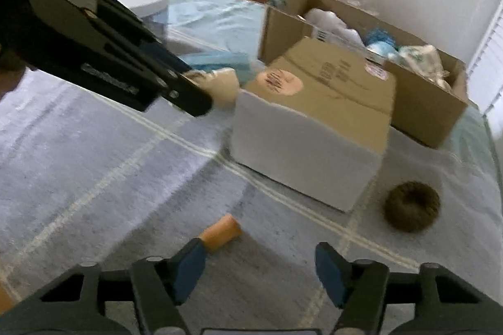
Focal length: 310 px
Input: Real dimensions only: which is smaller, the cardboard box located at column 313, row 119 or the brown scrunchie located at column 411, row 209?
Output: the brown scrunchie
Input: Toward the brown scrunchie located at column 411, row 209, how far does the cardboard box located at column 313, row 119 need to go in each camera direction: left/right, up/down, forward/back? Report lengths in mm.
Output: right by 80 mm, down by 58 mm and forward by 31 mm
